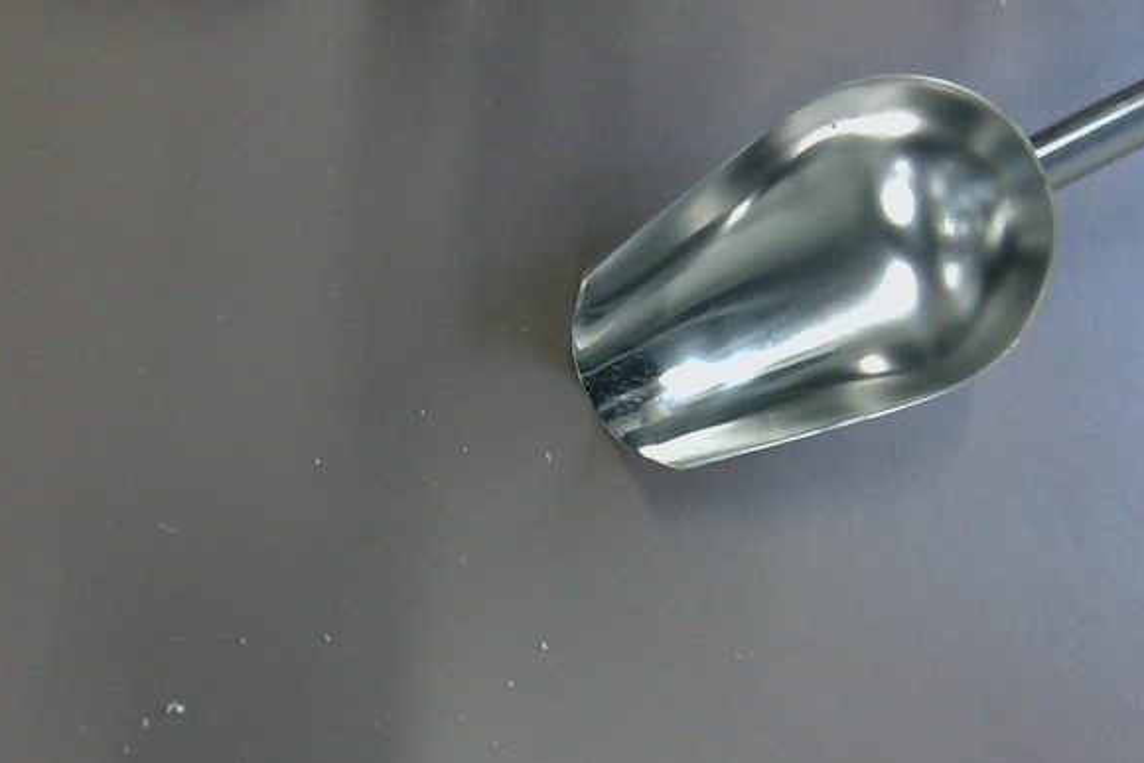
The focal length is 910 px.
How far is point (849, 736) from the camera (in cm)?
30.7
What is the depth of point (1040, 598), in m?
0.314
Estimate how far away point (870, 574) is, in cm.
30.9
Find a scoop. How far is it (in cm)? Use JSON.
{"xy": [858, 261], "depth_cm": 28.4}
